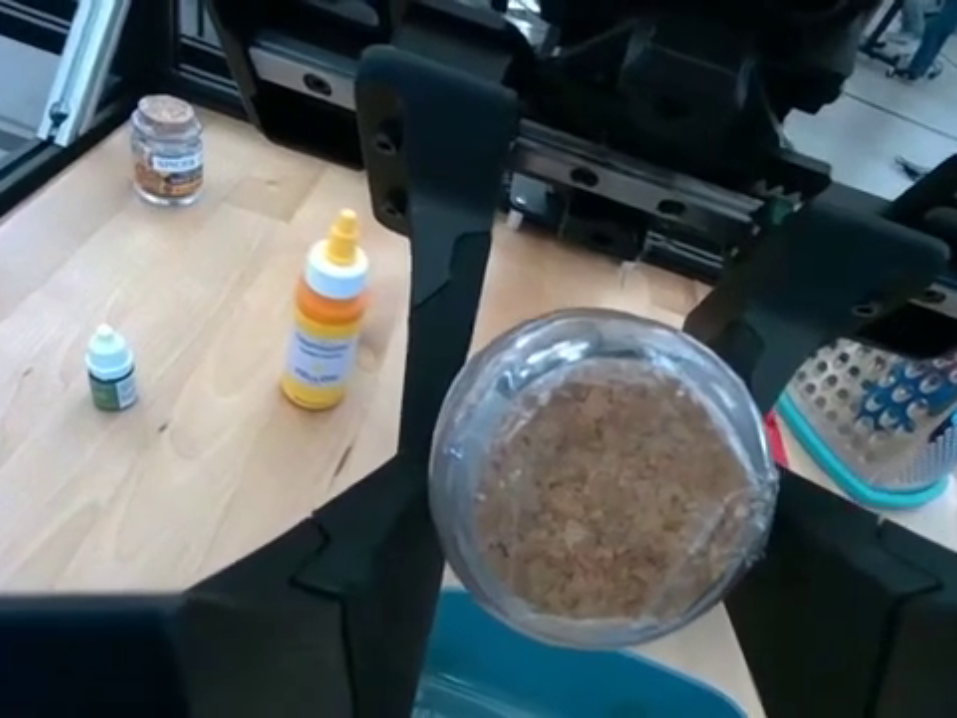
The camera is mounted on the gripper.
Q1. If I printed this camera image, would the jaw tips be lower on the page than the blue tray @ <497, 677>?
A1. No.

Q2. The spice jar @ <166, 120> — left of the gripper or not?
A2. Yes.

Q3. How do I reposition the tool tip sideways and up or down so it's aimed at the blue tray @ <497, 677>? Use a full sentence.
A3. To face the blue tray head-on, the hand should translate 2.0 cm to the left and 16.7 cm down.

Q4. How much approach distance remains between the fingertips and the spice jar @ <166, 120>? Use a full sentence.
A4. Counting only the direction the gripper points, the spice jar @ <166, 120> is ahead of the jaw tips by 32.2 cm.

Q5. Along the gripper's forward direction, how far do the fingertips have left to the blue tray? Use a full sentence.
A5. Ignoring sideways offset, the blue tray is ahead of the fingertips along the gripper's axis by 11.2 cm.

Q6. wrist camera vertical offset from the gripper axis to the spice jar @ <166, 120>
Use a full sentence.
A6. On the wrist cam picture, the spice jar @ <166, 120> is away from where the fingers aim, vertically, by 5.1 cm up.

